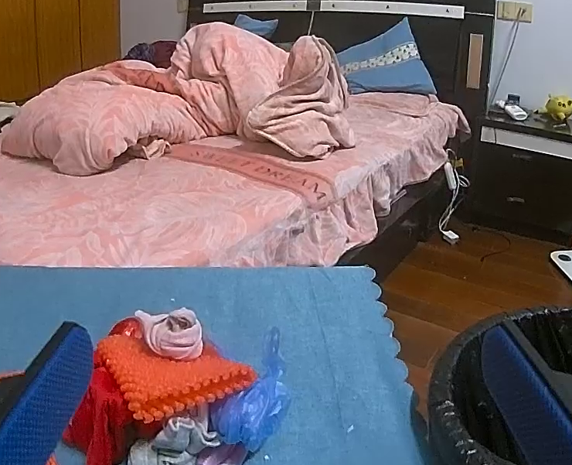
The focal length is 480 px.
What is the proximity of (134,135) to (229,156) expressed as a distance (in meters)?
0.265

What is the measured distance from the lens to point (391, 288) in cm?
153.1

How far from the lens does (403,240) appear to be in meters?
1.598

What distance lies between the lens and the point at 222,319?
1.752ft

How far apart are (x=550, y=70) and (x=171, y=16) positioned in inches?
99.11

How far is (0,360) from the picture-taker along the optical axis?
1.444 feet

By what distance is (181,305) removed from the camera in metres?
0.556

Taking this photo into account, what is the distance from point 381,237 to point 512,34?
4.322 feet

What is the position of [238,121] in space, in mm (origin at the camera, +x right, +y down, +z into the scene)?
(-144, -334, 1402)

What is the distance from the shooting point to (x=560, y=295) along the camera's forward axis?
1435 millimetres

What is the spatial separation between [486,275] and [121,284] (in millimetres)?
1370

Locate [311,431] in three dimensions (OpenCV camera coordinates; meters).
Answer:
(0.021, 0.172, 0.387)

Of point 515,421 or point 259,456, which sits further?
point 259,456

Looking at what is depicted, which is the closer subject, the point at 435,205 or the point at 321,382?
the point at 321,382

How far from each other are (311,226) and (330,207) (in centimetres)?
9.1

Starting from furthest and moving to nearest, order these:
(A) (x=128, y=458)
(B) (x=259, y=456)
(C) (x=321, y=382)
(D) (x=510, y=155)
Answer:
(D) (x=510, y=155), (C) (x=321, y=382), (B) (x=259, y=456), (A) (x=128, y=458)

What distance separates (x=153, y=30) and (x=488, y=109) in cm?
248.2

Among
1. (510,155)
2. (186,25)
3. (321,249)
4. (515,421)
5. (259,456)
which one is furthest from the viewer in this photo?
(186,25)

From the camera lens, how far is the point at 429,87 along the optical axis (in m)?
1.957

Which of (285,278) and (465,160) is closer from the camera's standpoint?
(285,278)

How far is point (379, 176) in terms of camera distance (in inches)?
54.02

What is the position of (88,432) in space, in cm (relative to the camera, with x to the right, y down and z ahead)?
(-15.5, 16.0, 33.0)

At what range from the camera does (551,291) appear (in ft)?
4.804
